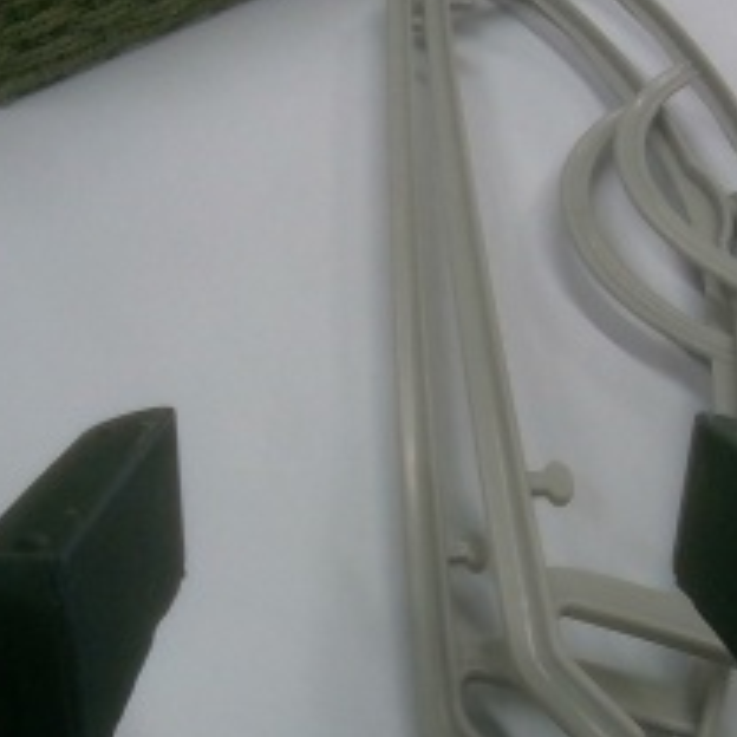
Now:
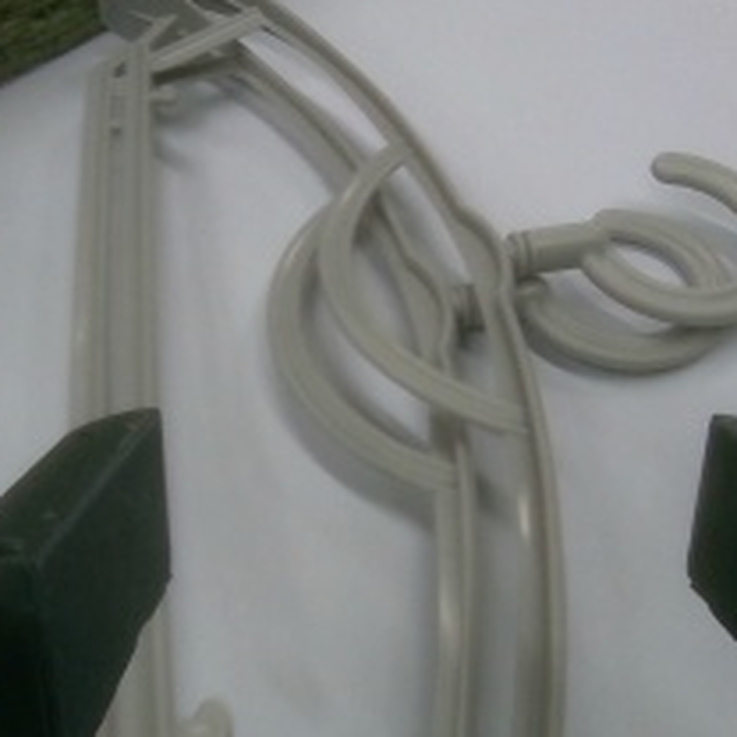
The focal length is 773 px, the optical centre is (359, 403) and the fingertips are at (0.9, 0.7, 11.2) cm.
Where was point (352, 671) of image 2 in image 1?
[633, 484]
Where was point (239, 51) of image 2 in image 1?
out of view
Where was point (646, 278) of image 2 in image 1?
out of view
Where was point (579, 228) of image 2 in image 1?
out of view
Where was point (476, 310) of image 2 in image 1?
out of view
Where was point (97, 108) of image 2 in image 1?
[398, 4]
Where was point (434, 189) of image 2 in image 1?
[718, 107]
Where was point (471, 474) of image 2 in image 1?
out of view
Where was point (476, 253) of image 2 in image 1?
out of view
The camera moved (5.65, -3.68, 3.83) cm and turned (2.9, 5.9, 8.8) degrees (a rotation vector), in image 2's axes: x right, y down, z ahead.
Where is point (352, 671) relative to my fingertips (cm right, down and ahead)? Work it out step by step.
Match in image 1: (633, 484)
Lens distortion: small
Without the rotation = (633, 484) rotated by (-2.9, -5.9, -8.8) degrees = (559, 485)
Parallax in x = 559 - 352 = 207 px
Pixels from centre = 559 - 359 = 200 px
Depth = (focal length × move right - pixels from centre × move ahead) / parallax = (773 × 5.65 - 200 × 3.83) / 207 = (4367.45 - 766) / 207 = 3601.45 / 207 = 17.4 cm
Right of the camera = (x - centre x) × depth / focal length = (352 - 359) × 17.4 / 773 = -0.2 cm
Down from the camera = (y - centre y) × depth / focal length = (671 - 403) × 17.4 / 773 = 6.0 cm
From the fingertips = (right, down, depth) - fingertips = (-0.2, 6.0, 17.4) - (0.9, 0.7, 11.2) = (-1.1, 5.3, 6.2) cm
Is that point where the fingertips would close? no
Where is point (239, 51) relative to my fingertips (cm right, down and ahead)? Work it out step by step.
Match in image 1: out of view, so can't triangulate
Depth by eye ≈ 31.1 cm
Right of the camera ≈ -4.9 cm
Down from the camera ≈ -14.3 cm
From the fingertips = (right, down, depth) - fingertips = (-4.9, -14.3, 31.1) - (0.9, 0.7, 11.2) = (-5.8, -15.0, 19.9) cm
Is that point where the fingertips would close? no
